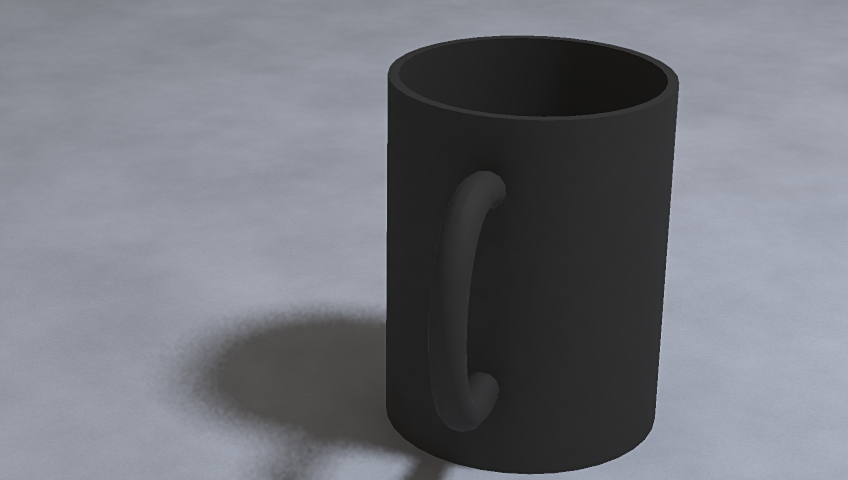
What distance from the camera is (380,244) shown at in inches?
25.17

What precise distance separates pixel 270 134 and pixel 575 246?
317mm

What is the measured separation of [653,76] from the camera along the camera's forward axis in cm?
49.5

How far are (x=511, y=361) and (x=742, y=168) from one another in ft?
0.919

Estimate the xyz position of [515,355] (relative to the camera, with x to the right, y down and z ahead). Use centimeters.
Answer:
(2.5, 3.2, 47.1)

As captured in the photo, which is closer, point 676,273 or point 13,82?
point 676,273

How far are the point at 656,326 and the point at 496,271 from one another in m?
0.059

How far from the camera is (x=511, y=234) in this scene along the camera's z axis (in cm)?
45.8

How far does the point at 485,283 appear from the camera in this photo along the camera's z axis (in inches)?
18.30

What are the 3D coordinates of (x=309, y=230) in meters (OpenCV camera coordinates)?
(-0.043, -0.004, 0.651)

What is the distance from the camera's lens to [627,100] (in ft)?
1.670

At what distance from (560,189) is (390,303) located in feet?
0.235

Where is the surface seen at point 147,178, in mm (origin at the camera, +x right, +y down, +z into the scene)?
(-112, -25, 701)

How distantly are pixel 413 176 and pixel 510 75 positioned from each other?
0.068 m

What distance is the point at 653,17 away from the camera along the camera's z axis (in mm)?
946

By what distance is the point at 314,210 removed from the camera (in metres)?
0.670

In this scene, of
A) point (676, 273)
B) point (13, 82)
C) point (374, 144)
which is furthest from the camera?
point (13, 82)

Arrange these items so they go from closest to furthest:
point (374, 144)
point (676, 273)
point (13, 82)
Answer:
point (676, 273) → point (374, 144) → point (13, 82)

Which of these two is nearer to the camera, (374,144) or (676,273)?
(676,273)

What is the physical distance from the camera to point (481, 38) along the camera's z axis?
20.32 inches

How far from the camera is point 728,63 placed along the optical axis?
0.865 m

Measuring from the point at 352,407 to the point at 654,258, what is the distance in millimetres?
105

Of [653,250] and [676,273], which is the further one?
[676,273]
